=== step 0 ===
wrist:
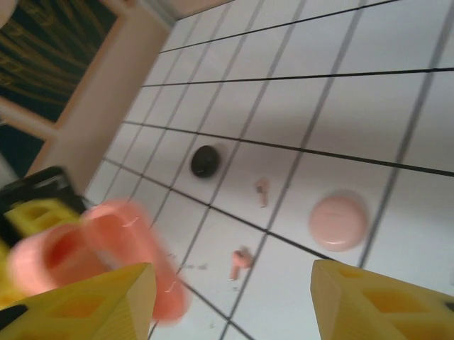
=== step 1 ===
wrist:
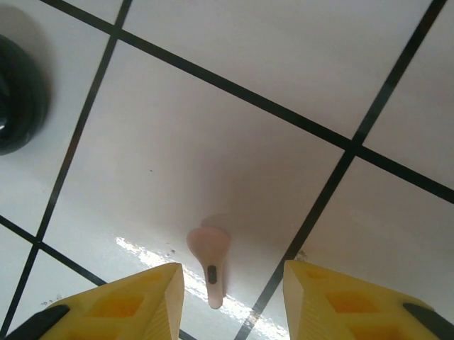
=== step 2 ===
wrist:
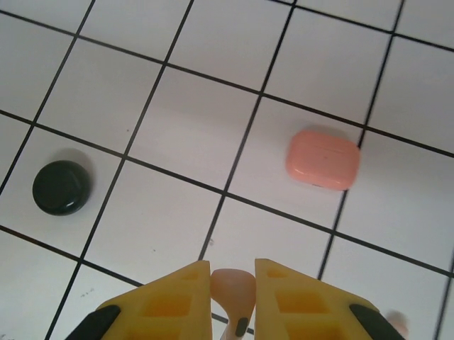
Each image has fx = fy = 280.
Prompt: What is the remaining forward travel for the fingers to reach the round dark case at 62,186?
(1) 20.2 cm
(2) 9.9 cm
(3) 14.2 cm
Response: 3

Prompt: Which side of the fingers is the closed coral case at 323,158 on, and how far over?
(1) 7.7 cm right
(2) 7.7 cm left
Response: 1

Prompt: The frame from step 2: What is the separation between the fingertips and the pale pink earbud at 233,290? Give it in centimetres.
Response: 0.5 cm.

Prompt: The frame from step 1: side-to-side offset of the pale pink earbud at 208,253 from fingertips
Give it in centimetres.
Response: 0.9 cm left.

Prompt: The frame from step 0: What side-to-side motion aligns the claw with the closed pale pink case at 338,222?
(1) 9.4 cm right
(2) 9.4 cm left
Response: 1

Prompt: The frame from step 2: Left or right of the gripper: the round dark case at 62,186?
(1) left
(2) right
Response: 1

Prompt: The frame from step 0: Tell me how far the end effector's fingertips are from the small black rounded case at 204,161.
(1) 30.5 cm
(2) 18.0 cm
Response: 1

